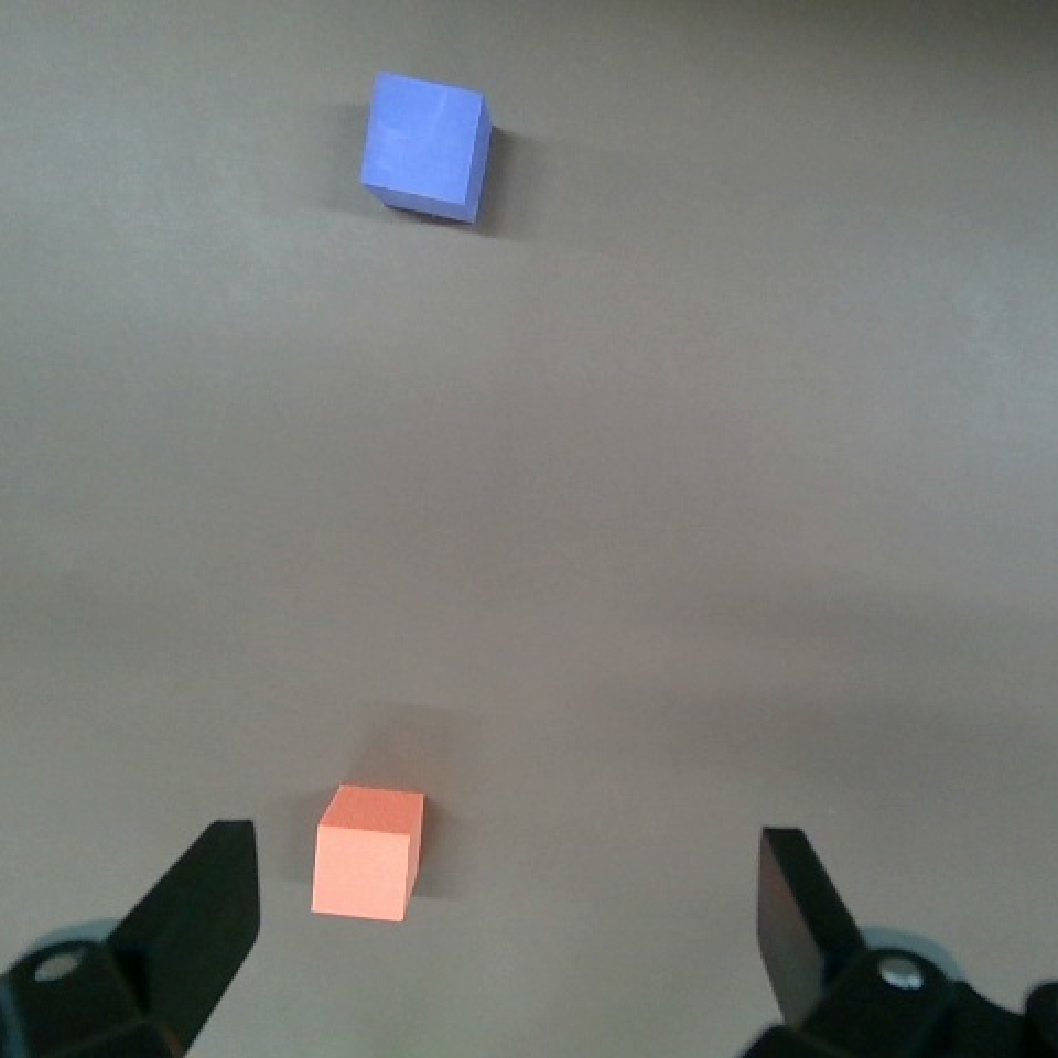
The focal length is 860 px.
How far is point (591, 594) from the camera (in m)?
0.580
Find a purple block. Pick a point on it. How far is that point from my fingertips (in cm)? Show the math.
Where the fingertips would meet: at (515, 842), depth ≈ 16.4 cm
Purple block: at (426, 144), depth ≈ 47.3 cm
Forward = object depth - fingertip depth = 47.3 - 16.4 = 30.9 cm
Right of the fingertips ≈ -7.0 cm
Down from the fingertips ≈ -27.6 cm
Straight-line distance = √(forward² + right² + down²) = √(30.9² + (-7.0)² + (-27.6)²) = 42.0 cm
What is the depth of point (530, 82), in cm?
52.0
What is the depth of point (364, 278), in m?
0.540
